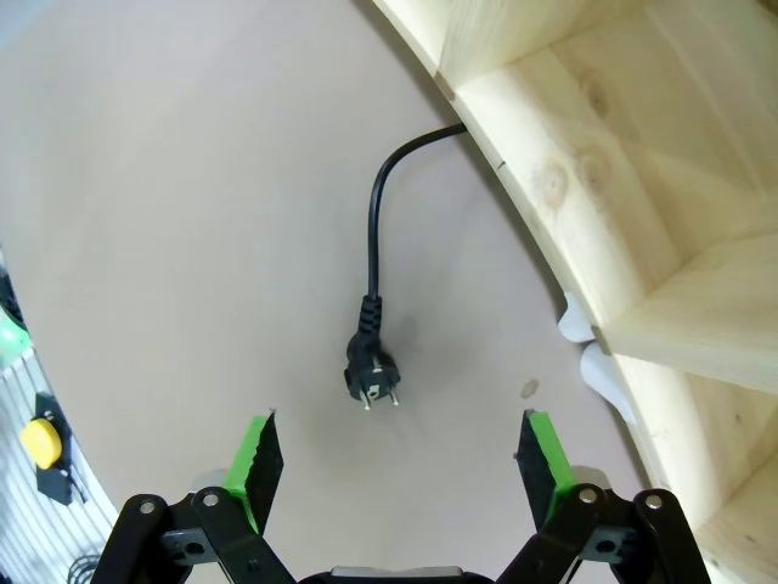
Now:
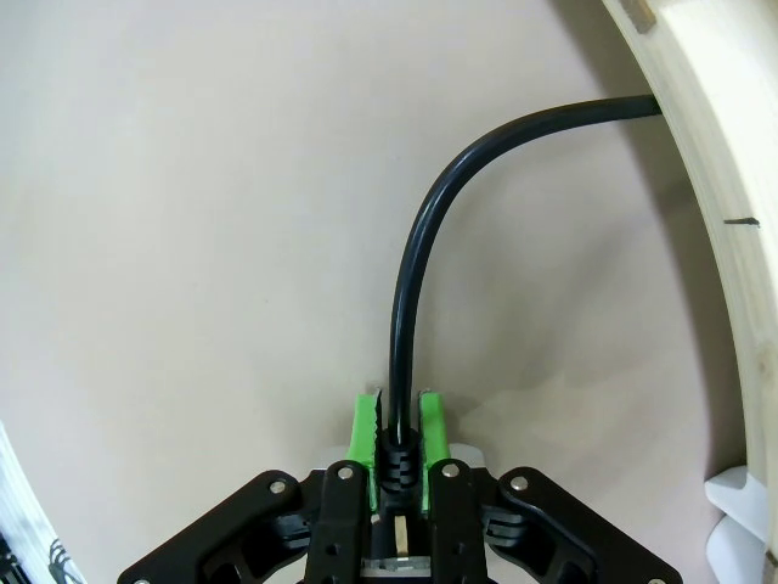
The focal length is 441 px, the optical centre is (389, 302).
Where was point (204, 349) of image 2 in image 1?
[249, 295]
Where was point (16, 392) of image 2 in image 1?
[80, 374]
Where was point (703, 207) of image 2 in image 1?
[493, 168]
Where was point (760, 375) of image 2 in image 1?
[534, 228]
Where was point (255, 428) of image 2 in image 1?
[285, 337]
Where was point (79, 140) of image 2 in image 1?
[142, 183]
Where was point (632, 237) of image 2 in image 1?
[473, 196]
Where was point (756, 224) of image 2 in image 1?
[505, 163]
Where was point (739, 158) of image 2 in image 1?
[493, 141]
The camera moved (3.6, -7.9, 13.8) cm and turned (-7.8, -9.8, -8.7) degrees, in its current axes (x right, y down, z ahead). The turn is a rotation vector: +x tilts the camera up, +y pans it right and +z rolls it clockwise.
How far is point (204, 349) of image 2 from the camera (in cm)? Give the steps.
In image 1: (249, 295)
Lens distortion: too large to triangulate
Depth by eye ~ 17.6 cm
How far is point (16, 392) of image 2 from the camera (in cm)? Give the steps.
In image 1: (80, 374)
Lens distortion: too large to triangulate
Depth by eye ~ 21.0 cm
